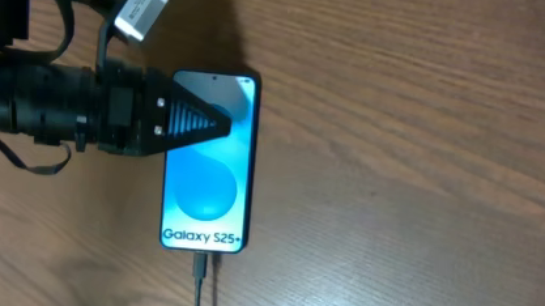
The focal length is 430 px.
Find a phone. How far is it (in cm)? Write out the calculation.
Location: (207, 185)
Opposite edges: (202, 249), (217, 73)
Apparent size = √((217 - 202)² + (249 - 73)²) = 177 px
Physical size ≈ 15.6 cm
Distance = focal length × physical size / apparent size = 430 × 15.6 / 177 = 37.9 cm
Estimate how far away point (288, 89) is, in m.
0.36
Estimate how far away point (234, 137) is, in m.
0.37
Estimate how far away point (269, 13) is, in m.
0.37
